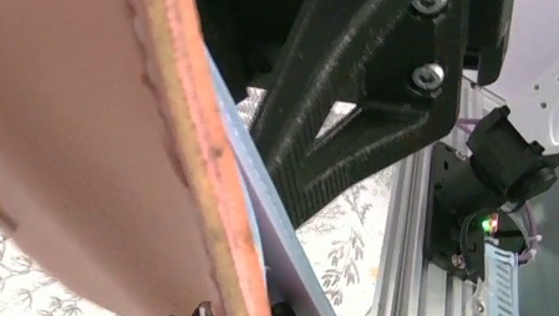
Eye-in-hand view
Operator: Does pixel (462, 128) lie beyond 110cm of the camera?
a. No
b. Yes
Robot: a
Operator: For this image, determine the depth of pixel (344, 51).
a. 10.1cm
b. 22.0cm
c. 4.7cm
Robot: a
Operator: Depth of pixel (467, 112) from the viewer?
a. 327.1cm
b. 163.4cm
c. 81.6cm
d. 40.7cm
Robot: c
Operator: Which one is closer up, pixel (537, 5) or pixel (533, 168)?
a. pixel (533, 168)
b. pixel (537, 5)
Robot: a
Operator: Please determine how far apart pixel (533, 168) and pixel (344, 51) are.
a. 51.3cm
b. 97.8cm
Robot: a
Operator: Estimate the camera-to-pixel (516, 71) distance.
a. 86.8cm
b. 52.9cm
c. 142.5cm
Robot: a
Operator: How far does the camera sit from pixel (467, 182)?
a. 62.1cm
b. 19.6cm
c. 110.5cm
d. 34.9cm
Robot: a
